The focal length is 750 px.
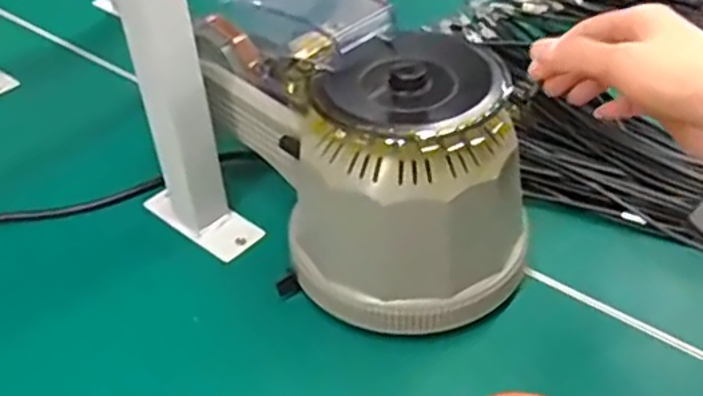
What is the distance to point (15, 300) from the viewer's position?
1.715 feet

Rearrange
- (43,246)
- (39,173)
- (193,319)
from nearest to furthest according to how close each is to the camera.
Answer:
1. (193,319)
2. (43,246)
3. (39,173)

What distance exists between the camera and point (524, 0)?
807mm

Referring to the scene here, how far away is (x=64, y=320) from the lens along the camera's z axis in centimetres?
50.9

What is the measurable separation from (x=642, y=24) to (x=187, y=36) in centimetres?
26.7

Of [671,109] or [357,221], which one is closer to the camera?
[671,109]

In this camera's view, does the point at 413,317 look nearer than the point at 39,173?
Yes

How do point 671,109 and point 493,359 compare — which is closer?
point 671,109

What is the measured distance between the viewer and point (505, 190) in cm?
45.1

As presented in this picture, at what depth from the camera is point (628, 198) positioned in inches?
21.07

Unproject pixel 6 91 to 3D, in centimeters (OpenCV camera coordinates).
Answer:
(-33.1, -10.2, 72.8)

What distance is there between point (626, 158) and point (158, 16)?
0.354 m

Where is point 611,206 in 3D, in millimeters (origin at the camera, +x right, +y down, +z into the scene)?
(189, 6, 536)

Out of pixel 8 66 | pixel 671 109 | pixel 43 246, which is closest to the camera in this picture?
pixel 671 109

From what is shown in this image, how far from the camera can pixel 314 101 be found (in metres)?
0.425

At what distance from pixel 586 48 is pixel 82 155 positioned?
43.6cm

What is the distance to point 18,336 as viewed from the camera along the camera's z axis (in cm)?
49.8

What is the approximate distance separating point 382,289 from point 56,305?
0.751 feet

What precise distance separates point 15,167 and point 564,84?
0.462 metres

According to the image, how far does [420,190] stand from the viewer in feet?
1.372

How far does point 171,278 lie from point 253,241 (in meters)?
0.063

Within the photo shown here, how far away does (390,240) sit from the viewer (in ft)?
1.485

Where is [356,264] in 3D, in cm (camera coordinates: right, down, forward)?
(0.3, 4.1, 46.3)
